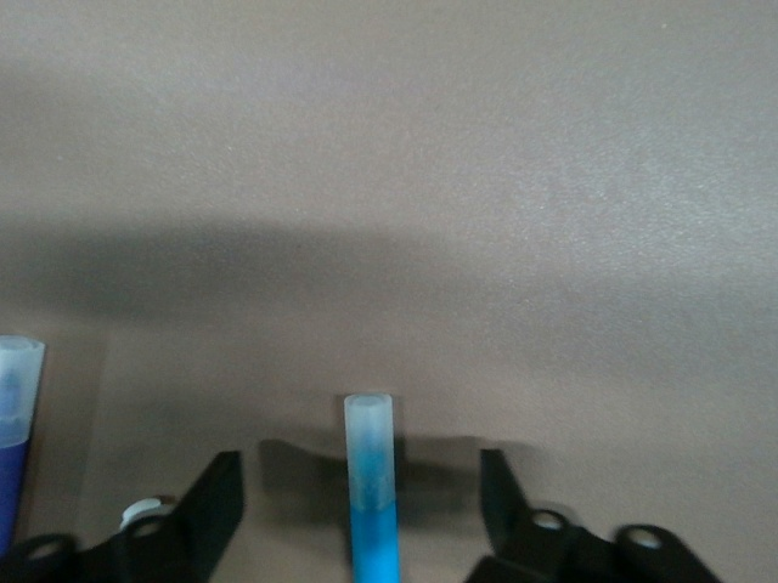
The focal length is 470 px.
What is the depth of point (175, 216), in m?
0.15
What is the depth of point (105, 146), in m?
0.15
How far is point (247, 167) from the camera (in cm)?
14.6
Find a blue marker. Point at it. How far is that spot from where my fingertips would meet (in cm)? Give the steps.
Where the fingertips would meet: at (361, 464), depth ≈ 16.4 cm
Blue marker: at (371, 487), depth ≈ 14.3 cm
Forward = object depth - fingertip depth = 14.3 - 16.4 = -2.1 cm
Right of the fingertips ≈ 0.5 cm
Down from the fingertips ≈ -0.1 cm
Total distance = sqrt(forward^2 + right^2 + down^2) = sqrt((-2.1)^2 + 0.5^2 + (-0.1)^2) = 2.2 cm
